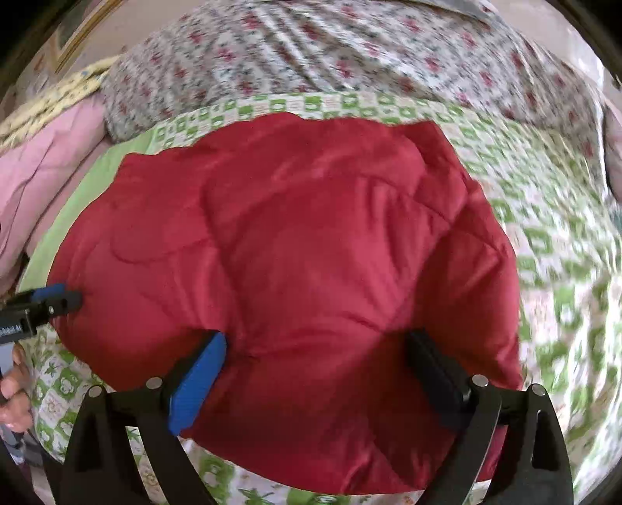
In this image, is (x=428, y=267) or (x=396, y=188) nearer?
(x=428, y=267)

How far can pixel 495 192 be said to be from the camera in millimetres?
233

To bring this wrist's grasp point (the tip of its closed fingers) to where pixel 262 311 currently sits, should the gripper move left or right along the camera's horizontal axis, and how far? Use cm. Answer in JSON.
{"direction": "left", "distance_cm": 2.4}

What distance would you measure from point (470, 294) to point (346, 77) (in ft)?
1.765

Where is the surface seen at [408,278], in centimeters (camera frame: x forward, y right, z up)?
(10.5, 4.3, -0.6)

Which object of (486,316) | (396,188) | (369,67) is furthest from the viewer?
(369,67)

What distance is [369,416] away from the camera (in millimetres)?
83

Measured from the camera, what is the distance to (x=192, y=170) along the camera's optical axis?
16.9 centimetres

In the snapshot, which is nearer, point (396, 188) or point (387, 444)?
point (387, 444)

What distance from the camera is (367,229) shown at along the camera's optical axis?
0.367 ft

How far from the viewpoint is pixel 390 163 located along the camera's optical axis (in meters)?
0.139

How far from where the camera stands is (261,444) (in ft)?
0.258

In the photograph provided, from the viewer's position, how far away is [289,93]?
439 millimetres

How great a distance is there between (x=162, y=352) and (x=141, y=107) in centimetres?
77.1

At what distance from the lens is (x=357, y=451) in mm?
74

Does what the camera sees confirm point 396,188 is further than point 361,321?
Yes

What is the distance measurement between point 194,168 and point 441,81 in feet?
1.801

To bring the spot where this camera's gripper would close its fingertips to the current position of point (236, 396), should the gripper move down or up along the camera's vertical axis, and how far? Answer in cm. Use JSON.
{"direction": "down", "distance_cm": 2.1}

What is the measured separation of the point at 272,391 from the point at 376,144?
6.45 inches

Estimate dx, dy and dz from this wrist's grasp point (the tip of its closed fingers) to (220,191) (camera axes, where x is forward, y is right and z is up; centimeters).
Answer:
(1.1, -6.2, 8.4)

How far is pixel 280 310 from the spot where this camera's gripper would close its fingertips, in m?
0.039

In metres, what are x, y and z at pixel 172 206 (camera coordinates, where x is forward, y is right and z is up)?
(0.140, -0.097, 0.041)

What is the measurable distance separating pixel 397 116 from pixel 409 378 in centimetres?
46.5

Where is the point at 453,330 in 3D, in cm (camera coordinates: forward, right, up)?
(9.3, 6.3, -2.9)

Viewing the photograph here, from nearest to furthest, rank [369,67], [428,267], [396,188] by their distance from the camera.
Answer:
1. [428,267]
2. [396,188]
3. [369,67]

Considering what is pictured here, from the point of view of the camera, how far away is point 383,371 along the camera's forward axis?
0.092m

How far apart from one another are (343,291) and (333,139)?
0.375 feet
